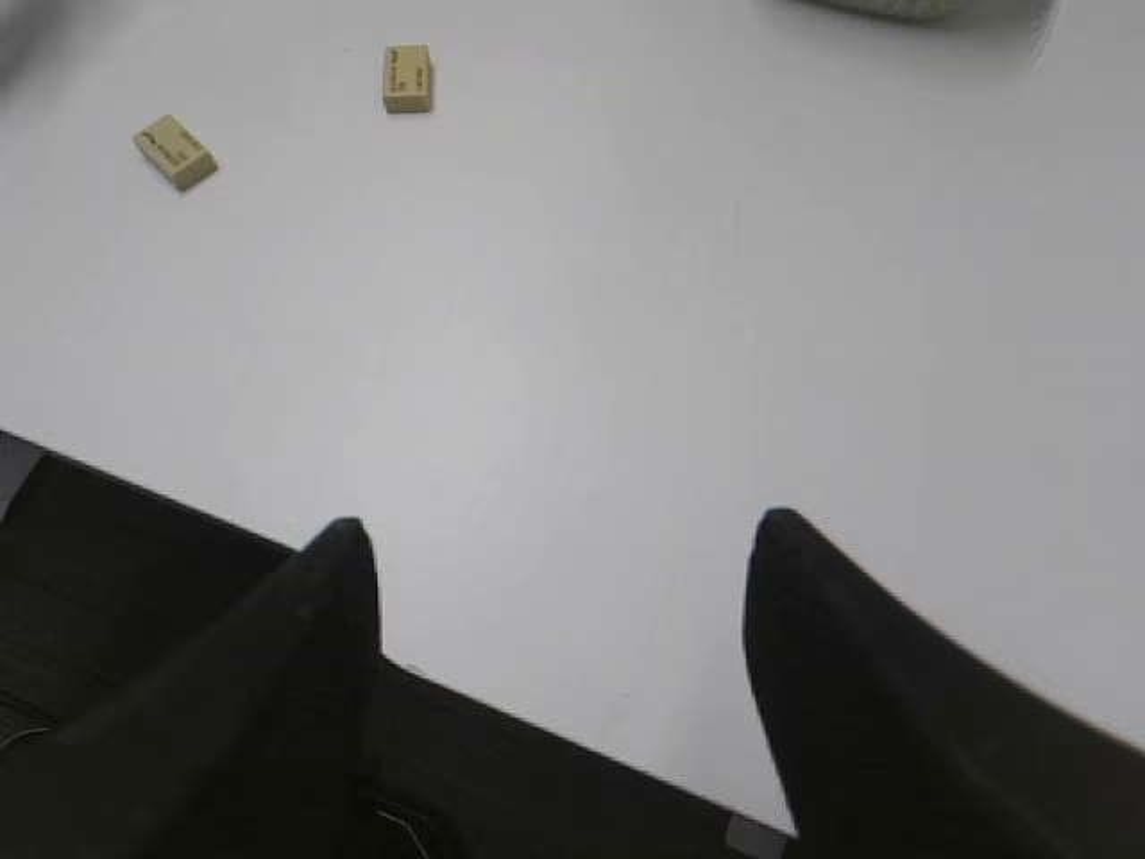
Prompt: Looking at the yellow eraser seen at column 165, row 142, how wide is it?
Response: 2.0 cm

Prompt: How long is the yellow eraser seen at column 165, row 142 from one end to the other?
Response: 3.3 cm

